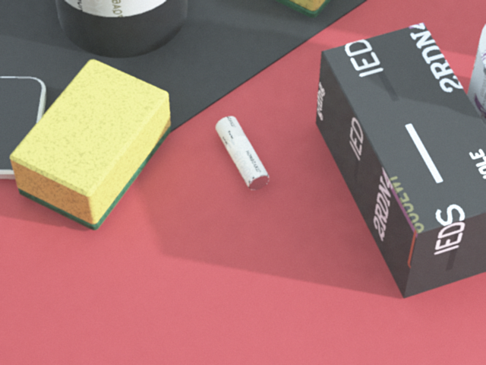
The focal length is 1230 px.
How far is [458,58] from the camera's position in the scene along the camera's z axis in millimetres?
815

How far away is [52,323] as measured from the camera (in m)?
0.701

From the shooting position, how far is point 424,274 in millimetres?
694

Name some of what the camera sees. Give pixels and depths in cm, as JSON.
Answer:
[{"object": "box", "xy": [408, 154], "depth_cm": 68.2}]

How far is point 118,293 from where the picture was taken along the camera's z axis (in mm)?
713

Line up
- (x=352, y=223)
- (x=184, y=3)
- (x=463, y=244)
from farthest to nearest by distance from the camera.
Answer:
(x=184, y=3) > (x=352, y=223) > (x=463, y=244)

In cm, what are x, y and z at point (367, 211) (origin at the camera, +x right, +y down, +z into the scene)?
(7.4, 1.7, 72.8)

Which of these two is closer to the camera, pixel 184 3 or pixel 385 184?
pixel 385 184

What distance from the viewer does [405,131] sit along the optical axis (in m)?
0.691

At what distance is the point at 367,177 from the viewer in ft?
2.331

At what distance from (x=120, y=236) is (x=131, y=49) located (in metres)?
0.139

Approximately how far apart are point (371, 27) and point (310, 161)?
0.120m

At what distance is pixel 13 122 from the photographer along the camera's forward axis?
2.531 feet

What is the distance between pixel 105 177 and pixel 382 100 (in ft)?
0.544

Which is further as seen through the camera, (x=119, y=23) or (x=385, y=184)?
(x=119, y=23)

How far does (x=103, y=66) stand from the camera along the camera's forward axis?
758 millimetres

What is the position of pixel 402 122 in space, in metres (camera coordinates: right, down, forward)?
(0.090, -0.034, 0.695)

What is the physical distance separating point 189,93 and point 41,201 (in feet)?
0.405
